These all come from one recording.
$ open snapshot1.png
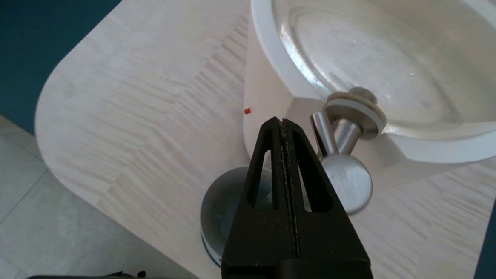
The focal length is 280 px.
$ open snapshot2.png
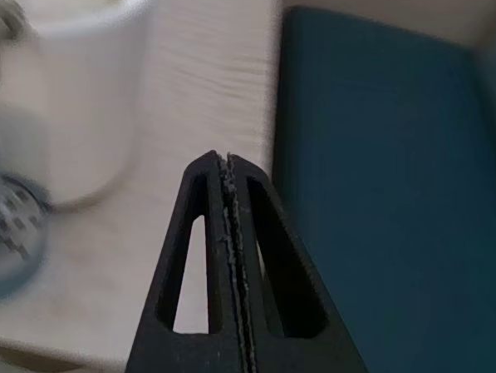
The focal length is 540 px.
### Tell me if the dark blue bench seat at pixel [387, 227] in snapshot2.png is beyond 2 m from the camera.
no

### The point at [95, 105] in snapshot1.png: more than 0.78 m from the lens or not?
no

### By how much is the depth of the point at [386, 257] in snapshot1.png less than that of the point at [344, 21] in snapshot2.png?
1.134 m

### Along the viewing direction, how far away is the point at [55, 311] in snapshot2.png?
0.472 m

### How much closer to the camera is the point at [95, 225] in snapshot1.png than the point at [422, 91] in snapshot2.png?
0.214 m

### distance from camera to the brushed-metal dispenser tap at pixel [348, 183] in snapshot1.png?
0.107 m

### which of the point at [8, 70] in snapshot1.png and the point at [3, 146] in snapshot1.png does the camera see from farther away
the point at [3, 146] in snapshot1.png

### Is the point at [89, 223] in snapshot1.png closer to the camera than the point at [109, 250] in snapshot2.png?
no

